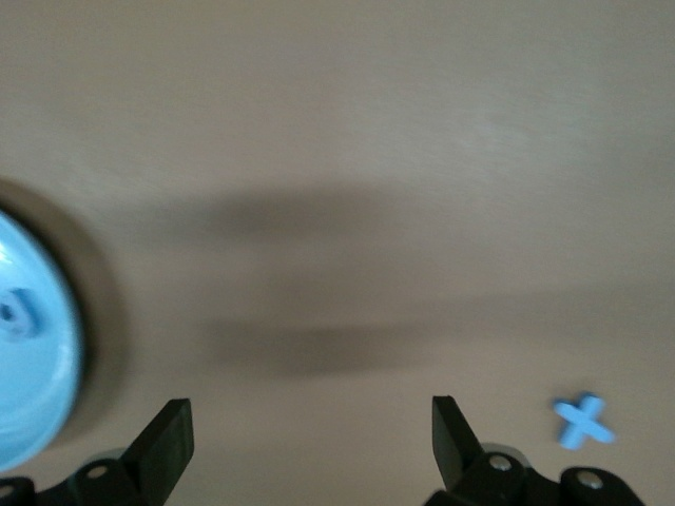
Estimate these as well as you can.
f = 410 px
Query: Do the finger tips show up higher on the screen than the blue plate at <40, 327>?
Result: No.
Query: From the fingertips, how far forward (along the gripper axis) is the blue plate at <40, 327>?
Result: About 0.105 m.
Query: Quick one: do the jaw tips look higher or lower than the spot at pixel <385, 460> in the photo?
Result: Higher.
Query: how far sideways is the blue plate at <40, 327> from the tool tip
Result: Left 0.185 m.
